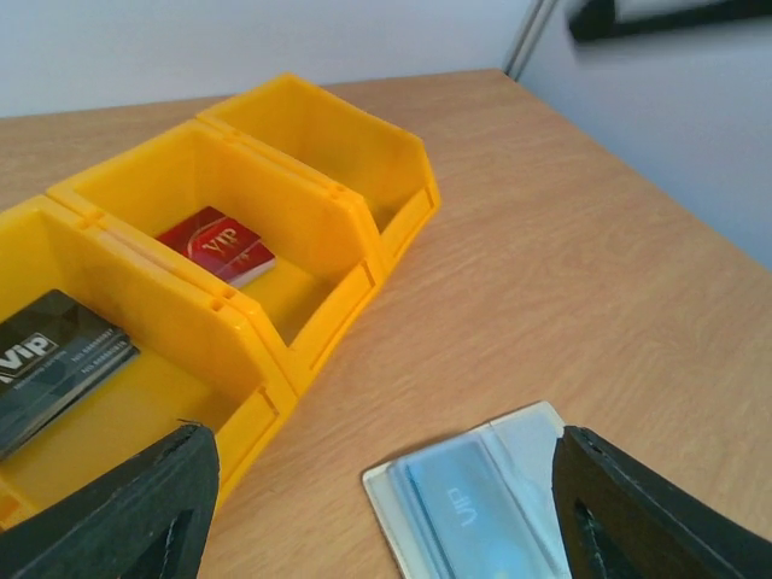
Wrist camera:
- What depth does the camera see the red card at? Answer in a sentence.
- Seen from the camera, the red card lies at a depth of 0.353 m.
- Is the target, the red card, left or right of where the fingers are? Answer in a sentence.
- Compared with the jaws, the red card is off to the left.
